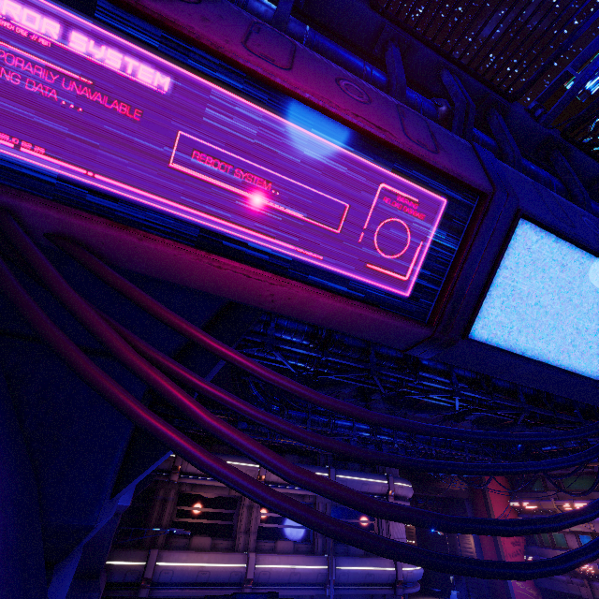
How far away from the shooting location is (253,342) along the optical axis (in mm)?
6465

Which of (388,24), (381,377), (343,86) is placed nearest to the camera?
(343,86)

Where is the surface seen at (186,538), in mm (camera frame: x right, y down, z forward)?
(-6225, 13199, 16531)

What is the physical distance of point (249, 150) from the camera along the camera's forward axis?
92.4 inches

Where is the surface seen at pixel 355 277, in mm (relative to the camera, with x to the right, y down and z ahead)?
(520, -205, 2797)

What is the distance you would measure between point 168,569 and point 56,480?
1672 centimetres

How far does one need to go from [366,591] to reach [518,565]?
22.0 m

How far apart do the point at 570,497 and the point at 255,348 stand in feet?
132

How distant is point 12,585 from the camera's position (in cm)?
177

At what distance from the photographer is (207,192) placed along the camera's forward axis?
234cm

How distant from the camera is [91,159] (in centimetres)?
211

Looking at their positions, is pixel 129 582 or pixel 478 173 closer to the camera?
pixel 478 173

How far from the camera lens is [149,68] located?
81.9 inches

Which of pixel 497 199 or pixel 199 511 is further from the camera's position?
pixel 199 511

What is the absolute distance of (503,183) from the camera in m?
3.01

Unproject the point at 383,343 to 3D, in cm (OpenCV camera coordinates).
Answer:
(92, 48, 330)

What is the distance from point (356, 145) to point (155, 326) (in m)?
3.59

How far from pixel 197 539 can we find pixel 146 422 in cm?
1971

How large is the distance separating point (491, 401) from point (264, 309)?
7883 mm

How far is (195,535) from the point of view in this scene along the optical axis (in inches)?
658

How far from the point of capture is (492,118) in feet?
15.3

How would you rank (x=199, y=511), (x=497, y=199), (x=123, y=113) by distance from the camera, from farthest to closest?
(x=199, y=511)
(x=497, y=199)
(x=123, y=113)

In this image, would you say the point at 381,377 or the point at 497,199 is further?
the point at 381,377
